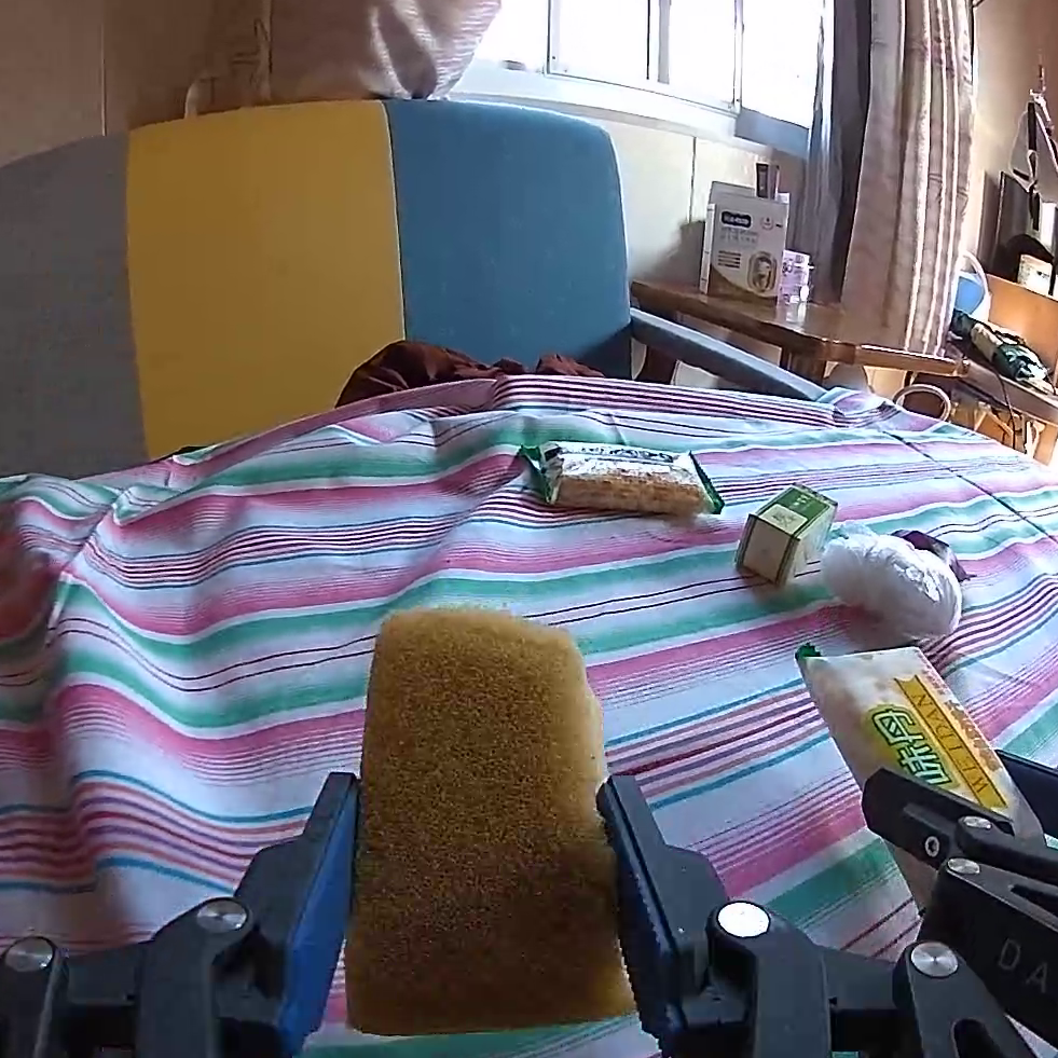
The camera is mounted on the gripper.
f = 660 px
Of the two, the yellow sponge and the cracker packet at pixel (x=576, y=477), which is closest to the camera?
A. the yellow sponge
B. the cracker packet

A

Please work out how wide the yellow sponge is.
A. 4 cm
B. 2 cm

A

